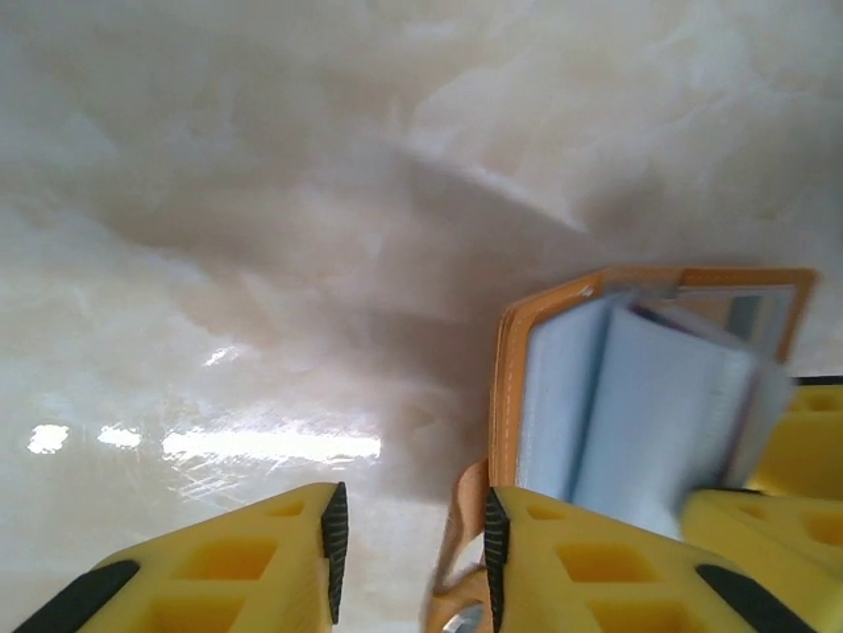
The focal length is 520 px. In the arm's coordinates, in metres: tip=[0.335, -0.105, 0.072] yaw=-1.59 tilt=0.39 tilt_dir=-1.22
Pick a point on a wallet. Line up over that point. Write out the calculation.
Wallet: pixel (672, 401)
Going straight down, the gripper lands at: (338, 376)
Offset right in the image ≈ 0.077 m
Offset up in the image ≈ 0.001 m
Image right, in the arm's axes = (cos(yaw), sin(yaw)) = (cos(-1.59), sin(-1.59)) = (-0.019, -1.000)
Image up, in the arm's axes = (-sin(yaw), cos(yaw)) = (1.000, -0.019)
Move = offset right · image right + offset up · image up = 0.077 · (-0.019, -1.000) + 0.001 · (1.000, -0.019) = (0.000, -0.077) m
Goal = tip + move = (0.335, -0.105) + (0.000, -0.077) = (0.335, -0.182) m
Distance to move = √(0.000² + (-0.077)²) = 0.077 m
Lined up to begin with (within 0.02 m)? 0.077 ≥ 0.02, so no
